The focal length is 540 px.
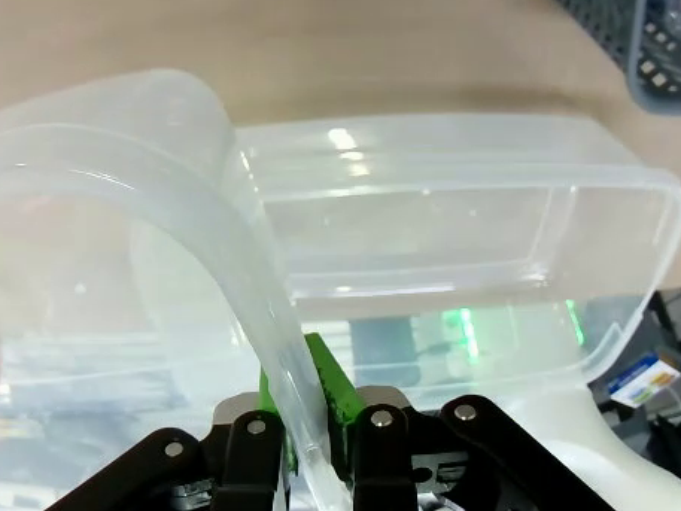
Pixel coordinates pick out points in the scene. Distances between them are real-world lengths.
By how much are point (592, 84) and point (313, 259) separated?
0.242 m

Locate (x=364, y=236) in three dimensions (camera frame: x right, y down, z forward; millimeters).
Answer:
(18, -14, 404)

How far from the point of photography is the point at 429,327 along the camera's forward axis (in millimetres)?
466

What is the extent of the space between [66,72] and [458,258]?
31.7cm

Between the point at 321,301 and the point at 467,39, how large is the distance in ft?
0.790

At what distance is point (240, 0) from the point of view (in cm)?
27.3

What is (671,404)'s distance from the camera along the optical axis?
2023 millimetres

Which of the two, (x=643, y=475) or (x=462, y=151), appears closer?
(x=462, y=151)

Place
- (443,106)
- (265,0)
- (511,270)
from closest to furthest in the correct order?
(265,0), (443,106), (511,270)

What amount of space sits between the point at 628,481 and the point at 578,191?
291 millimetres

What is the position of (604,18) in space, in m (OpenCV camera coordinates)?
(0.122, -0.105, 0.210)

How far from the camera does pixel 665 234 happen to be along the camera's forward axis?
29.6 centimetres

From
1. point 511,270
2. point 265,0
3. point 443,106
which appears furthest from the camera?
point 511,270

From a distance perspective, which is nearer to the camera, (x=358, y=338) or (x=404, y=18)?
(x=404, y=18)

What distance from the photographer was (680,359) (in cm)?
152.3

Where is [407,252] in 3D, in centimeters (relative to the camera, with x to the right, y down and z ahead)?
(5.2, -0.2, 42.0)

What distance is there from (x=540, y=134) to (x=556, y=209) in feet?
0.365

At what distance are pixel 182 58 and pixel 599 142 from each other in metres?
0.254

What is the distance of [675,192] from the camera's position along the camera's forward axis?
26.8 cm

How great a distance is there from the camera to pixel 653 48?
0.777 feet

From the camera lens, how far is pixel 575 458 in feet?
1.576

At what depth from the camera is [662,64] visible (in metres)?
0.223

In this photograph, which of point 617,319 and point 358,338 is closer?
point 617,319
